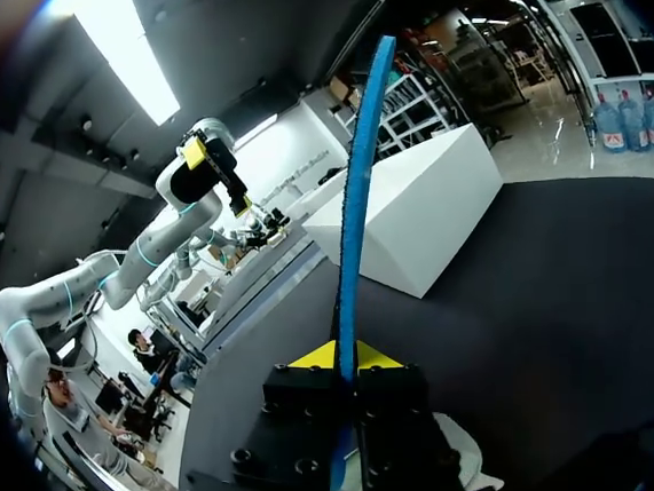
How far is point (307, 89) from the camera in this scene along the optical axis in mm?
4338

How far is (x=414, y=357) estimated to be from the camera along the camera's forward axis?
0.249 metres

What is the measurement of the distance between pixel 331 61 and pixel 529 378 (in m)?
5.087

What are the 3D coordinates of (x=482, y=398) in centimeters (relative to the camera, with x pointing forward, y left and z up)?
(14.8, -13.6, -13.7)

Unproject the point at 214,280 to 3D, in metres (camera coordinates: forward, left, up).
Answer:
(4.169, 2.129, -0.648)

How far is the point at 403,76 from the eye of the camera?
7.963 ft

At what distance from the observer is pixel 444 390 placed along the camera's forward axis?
0.608ft

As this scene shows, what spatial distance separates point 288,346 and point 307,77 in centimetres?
515.7

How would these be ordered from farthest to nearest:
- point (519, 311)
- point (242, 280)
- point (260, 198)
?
point (260, 198) > point (242, 280) > point (519, 311)

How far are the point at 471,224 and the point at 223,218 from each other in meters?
4.404

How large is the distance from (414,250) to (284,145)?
473.3 cm

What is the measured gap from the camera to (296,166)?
4.536m

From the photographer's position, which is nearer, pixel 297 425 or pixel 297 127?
pixel 297 425

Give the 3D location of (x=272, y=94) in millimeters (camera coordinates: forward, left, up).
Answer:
(4230, 1206, 3150)

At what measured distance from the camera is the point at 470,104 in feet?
8.357

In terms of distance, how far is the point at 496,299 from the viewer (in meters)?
0.223

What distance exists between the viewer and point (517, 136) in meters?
2.182

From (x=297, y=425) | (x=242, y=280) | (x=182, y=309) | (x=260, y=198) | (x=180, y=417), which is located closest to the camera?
(x=297, y=425)

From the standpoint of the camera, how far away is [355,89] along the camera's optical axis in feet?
12.049

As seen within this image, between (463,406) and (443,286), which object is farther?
(443,286)

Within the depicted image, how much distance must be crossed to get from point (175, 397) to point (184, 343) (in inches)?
22.08

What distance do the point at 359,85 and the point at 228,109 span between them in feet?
8.676

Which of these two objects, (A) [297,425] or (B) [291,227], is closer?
(A) [297,425]
